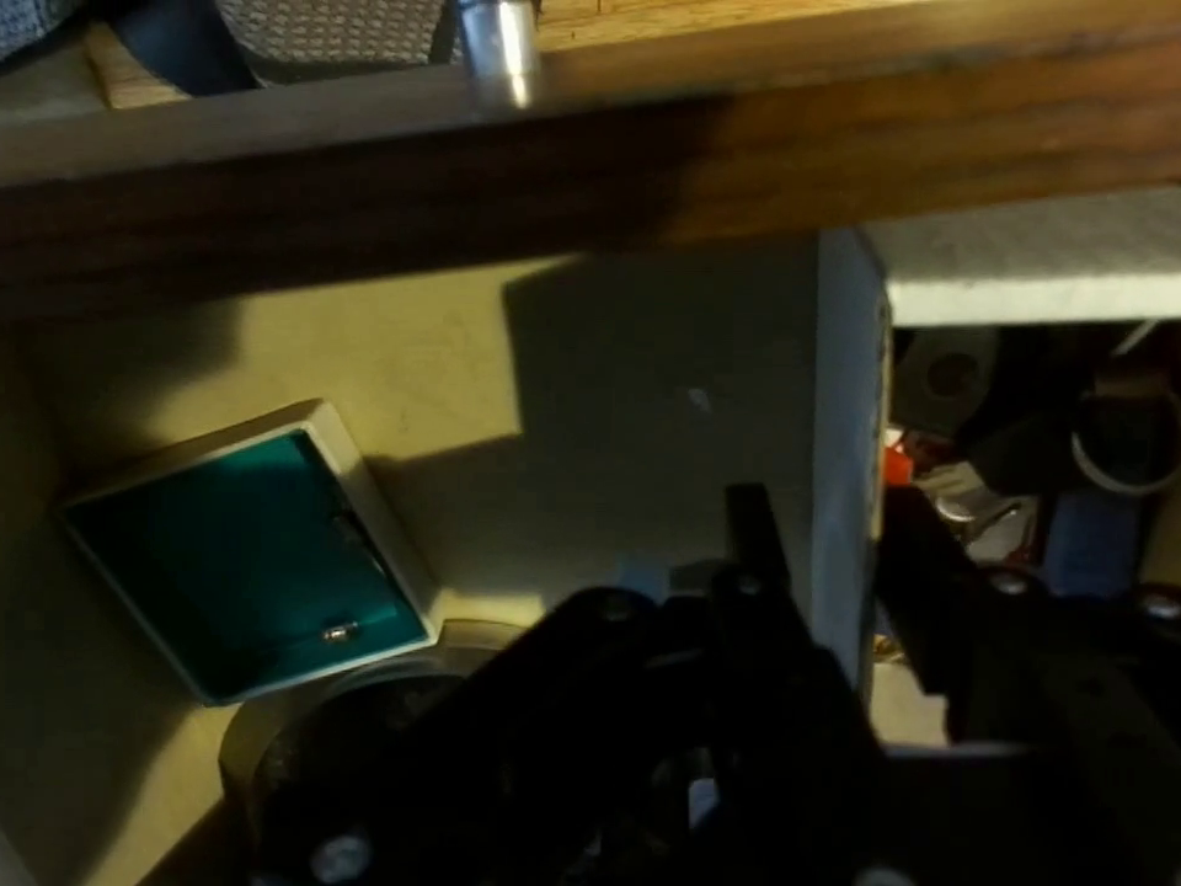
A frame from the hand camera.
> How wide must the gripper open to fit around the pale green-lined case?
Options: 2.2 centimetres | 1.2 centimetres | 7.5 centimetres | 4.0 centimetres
7.5 centimetres
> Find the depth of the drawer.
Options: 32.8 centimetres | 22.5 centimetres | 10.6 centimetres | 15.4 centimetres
22.5 centimetres
